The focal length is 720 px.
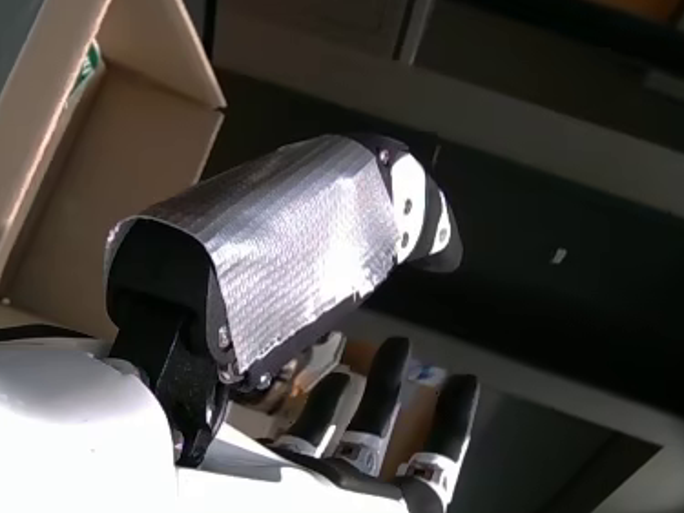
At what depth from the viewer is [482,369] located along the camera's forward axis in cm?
309.0

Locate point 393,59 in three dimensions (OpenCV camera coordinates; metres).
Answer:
(0.160, -0.625, 2.273)

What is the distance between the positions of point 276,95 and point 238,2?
1.105 feet

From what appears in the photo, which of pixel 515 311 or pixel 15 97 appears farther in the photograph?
pixel 515 311

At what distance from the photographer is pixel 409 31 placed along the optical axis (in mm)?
2199

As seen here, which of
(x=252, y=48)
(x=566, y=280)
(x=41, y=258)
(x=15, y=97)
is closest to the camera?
(x=15, y=97)

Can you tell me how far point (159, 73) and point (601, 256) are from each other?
2478 millimetres

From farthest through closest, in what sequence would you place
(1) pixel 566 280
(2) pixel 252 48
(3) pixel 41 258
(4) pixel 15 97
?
(1) pixel 566 280 → (2) pixel 252 48 → (3) pixel 41 258 → (4) pixel 15 97

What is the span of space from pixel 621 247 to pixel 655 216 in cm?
17.9

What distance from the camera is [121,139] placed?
1.669ft

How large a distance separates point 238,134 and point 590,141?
1.19m

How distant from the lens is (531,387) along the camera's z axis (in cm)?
308.6

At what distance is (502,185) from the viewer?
263.6 cm

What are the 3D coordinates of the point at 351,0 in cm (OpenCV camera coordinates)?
(2.6, -77.0, 215.5)

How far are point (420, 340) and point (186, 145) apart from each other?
8.643 feet

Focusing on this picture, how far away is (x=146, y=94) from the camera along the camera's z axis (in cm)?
51.4

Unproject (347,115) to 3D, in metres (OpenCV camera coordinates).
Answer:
(0.016, -0.471, 2.407)

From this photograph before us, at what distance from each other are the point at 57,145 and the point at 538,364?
9.141 ft

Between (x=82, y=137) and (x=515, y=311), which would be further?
(x=515, y=311)

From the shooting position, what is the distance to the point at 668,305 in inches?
108.75

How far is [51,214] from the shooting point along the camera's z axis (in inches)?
19.46

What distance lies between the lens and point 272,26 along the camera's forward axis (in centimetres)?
222.9

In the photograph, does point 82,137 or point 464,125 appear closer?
point 82,137
